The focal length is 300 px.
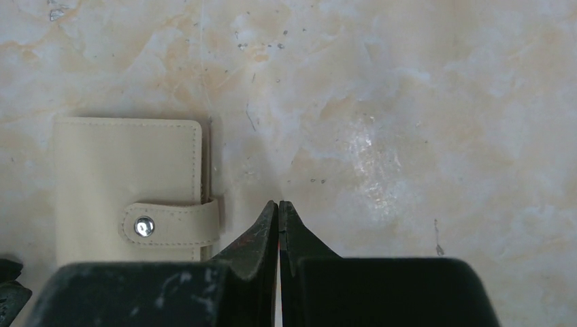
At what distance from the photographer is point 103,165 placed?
143 mm

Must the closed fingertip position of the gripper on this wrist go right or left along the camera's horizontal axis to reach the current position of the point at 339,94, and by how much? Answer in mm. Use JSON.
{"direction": "right", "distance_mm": 31}

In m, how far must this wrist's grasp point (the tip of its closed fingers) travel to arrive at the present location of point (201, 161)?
0.05

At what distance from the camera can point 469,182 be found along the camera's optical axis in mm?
160

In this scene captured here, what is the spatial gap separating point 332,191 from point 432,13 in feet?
0.36

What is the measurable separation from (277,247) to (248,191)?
0.07 m

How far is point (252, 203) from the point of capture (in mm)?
161

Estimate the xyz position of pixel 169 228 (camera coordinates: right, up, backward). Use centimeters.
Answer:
(-5.7, -3.0, -14.0)

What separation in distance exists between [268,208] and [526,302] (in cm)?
15.6

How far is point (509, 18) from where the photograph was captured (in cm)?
15.6

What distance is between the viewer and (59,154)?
0.14 meters

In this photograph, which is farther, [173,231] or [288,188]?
[288,188]

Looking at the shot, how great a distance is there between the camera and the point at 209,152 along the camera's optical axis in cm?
16.0

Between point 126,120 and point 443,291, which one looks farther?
point 126,120

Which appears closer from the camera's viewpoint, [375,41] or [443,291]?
[443,291]

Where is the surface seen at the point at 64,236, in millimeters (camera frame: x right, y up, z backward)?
(-115, -36, -149)

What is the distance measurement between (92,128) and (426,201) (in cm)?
17.6

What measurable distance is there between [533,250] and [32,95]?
289mm

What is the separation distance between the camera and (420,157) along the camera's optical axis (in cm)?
15.9

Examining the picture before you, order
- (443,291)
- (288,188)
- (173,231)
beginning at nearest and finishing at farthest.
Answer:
(443,291)
(173,231)
(288,188)

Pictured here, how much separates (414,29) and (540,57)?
0.07 m

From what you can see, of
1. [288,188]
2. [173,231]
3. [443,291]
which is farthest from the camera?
[288,188]

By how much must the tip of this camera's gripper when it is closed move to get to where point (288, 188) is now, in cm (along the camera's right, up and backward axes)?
(0.4, 0.8, -1.1)

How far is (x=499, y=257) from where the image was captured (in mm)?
161

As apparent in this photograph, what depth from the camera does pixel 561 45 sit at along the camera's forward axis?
0.514 feet

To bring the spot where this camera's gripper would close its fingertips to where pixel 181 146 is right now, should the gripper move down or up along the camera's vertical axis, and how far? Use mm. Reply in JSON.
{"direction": "up", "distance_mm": 30}

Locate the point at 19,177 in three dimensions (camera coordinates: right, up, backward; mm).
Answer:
(-149, -7, -161)
